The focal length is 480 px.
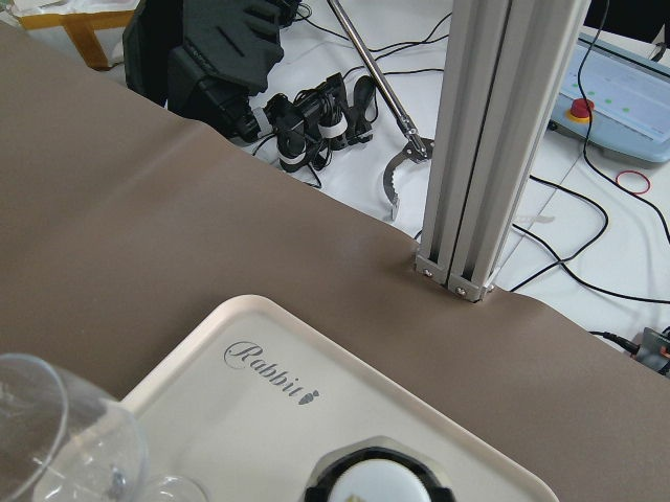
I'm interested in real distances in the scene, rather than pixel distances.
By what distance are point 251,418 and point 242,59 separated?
0.52 metres

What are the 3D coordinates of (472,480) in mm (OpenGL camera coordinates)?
(95, -161, -336)

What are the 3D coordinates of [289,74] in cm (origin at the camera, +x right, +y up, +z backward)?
(-8.3, 31.1, -86.0)

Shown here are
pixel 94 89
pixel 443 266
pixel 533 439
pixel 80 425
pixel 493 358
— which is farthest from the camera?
pixel 94 89

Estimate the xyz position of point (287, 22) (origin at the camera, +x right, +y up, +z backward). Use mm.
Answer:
(-97, 450, -957)

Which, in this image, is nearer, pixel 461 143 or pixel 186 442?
pixel 461 143

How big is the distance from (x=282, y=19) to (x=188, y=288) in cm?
69.0

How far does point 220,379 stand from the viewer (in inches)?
15.49

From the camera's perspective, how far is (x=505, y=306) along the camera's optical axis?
0.42m

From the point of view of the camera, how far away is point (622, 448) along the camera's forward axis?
345 millimetres

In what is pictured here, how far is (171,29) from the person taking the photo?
728 mm

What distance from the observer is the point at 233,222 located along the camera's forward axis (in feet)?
1.65

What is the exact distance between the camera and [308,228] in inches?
19.34

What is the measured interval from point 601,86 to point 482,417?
0.61 metres

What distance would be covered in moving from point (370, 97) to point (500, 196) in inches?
19.16

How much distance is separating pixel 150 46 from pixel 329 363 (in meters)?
0.57

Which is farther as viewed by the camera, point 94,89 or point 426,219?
point 94,89

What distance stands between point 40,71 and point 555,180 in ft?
2.48

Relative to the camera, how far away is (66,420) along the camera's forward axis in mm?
176

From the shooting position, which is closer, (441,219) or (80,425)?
(80,425)

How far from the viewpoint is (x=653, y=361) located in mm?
460

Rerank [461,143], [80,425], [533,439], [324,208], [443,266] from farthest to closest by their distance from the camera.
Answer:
[324,208] > [443,266] > [533,439] > [461,143] > [80,425]

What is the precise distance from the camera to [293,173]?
695 mm
